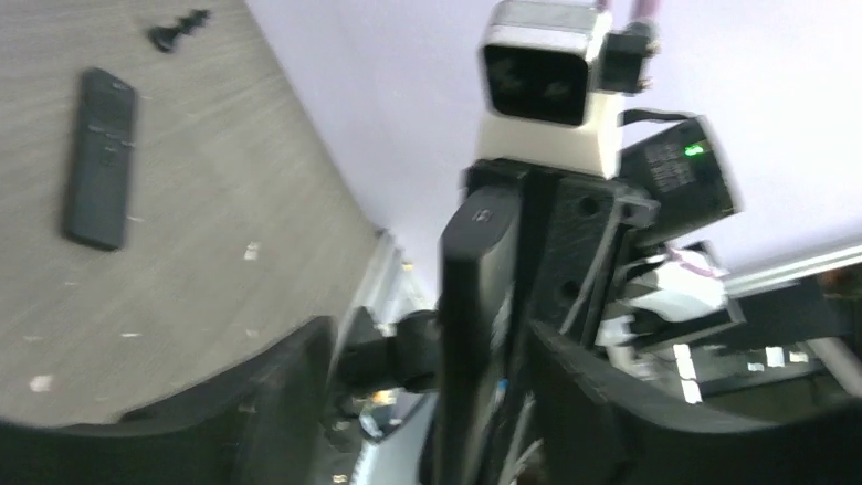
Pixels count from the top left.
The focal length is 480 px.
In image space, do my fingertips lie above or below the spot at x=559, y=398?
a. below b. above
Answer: b
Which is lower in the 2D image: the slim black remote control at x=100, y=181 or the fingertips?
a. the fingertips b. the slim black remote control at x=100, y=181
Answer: a
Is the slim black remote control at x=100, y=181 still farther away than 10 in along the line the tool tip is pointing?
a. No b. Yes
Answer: a
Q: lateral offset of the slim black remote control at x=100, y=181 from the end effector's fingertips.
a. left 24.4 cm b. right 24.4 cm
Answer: a
